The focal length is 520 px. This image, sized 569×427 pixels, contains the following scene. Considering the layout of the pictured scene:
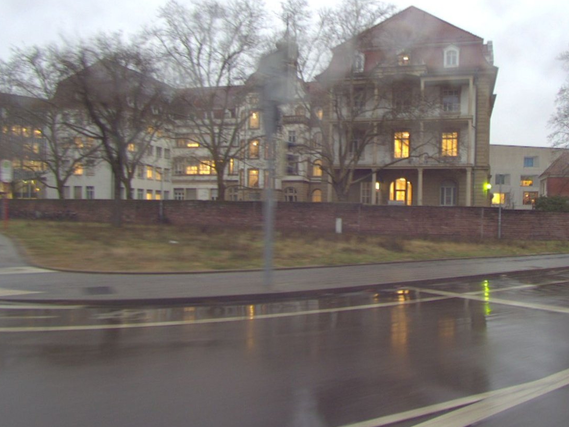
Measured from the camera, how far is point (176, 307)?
29.7 ft

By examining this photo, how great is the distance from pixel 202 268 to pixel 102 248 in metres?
3.77

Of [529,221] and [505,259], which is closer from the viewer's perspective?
[505,259]

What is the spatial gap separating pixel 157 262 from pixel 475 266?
960 centimetres

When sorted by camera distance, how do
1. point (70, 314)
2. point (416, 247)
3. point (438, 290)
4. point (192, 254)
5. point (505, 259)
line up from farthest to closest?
point (416, 247) > point (505, 259) > point (192, 254) > point (438, 290) > point (70, 314)

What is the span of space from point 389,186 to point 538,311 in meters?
44.0

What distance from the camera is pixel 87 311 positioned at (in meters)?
8.61

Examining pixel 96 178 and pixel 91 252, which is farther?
pixel 96 178

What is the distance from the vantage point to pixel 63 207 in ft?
183

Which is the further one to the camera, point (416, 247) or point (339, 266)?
point (416, 247)

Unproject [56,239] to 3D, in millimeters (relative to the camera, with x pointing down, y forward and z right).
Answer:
(867, 18740, -7970)

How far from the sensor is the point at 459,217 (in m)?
37.5

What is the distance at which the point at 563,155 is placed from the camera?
2960 inches

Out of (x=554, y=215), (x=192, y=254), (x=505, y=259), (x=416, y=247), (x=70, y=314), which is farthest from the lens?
(x=554, y=215)

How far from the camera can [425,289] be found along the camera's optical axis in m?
11.7

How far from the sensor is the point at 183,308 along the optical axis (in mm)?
8948

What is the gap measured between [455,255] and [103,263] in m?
12.1

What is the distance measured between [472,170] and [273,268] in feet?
123

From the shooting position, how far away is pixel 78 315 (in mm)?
8325

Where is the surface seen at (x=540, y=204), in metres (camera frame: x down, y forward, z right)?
(-0.67, 37.43, 19.14)

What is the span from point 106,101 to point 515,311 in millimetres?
23205

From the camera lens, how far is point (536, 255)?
67.6 ft

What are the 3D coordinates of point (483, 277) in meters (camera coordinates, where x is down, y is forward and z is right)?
(1.77, 14.47, 5.74)
